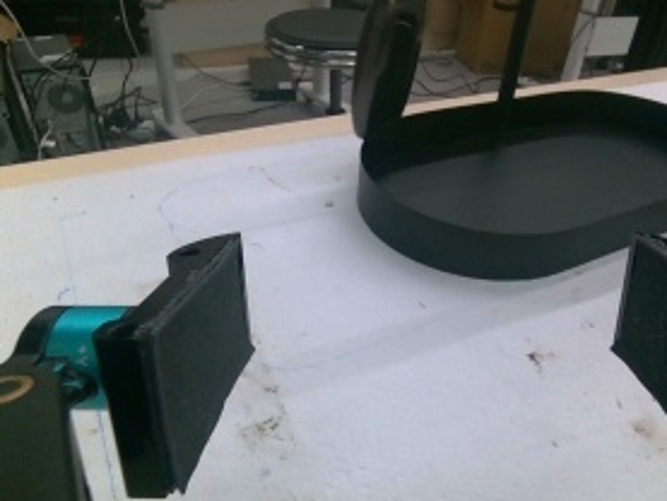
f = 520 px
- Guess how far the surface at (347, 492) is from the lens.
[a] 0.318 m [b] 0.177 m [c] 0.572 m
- b
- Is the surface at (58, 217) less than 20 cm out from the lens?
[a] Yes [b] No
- b
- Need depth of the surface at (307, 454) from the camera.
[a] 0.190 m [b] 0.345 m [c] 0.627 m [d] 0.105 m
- a
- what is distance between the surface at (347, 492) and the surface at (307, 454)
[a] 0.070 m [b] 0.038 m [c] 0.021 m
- c
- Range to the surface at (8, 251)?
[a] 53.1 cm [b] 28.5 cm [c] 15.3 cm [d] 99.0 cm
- b
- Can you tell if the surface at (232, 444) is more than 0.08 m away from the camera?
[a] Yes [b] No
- a
